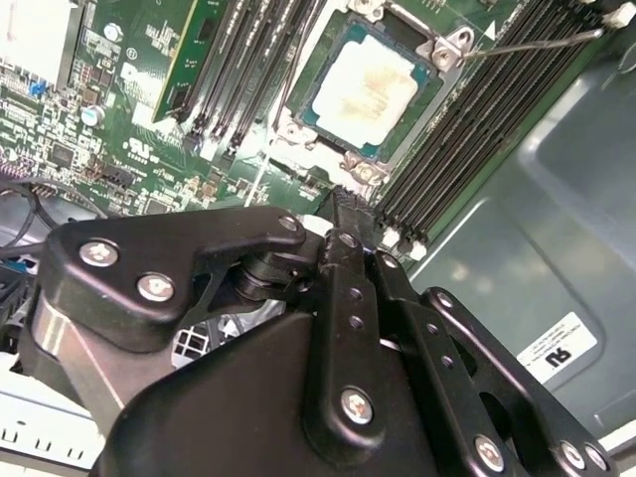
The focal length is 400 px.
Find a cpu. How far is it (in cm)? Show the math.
Position in the image: (363, 89)
Endpoints: (340, 142), (394, 45)
Span in the image = √((394 - 340)² + (142 - 45)²) = 111 px
Physical span ≈ 5.4 cm
Distance = focal length × physical span / span in the image = 400 × 5.4 / 111 = 19.5 cm
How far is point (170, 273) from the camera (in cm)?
7.4
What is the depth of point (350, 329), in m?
0.08
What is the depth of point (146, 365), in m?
0.07
